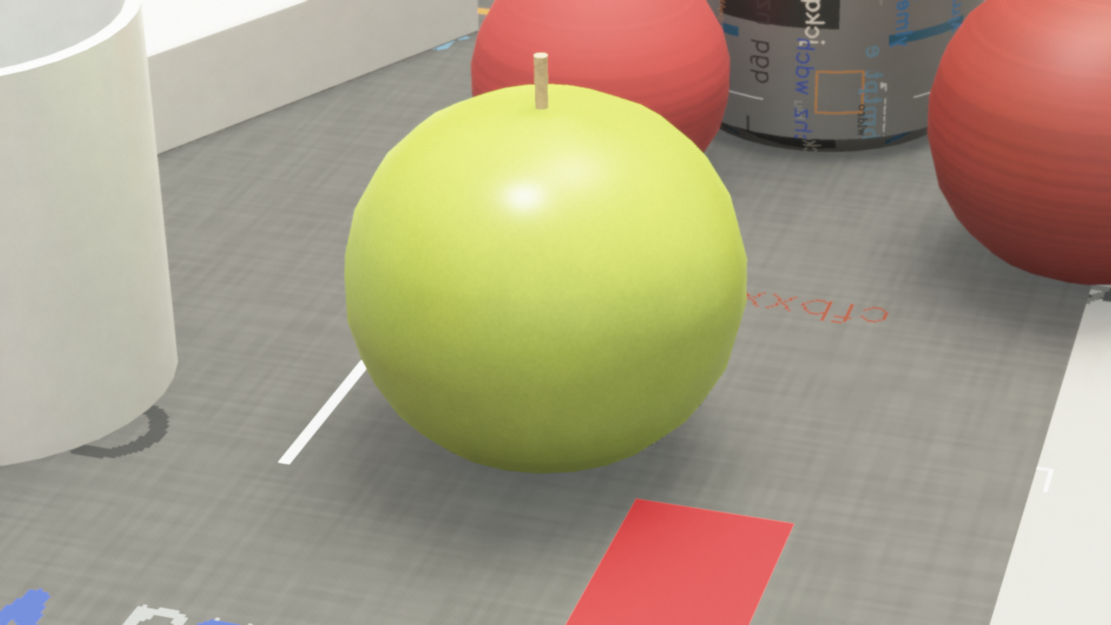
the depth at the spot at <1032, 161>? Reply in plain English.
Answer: 508mm.
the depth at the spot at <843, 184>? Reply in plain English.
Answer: 591mm.
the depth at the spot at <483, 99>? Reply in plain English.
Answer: 465mm.
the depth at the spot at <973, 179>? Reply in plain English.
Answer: 520mm.
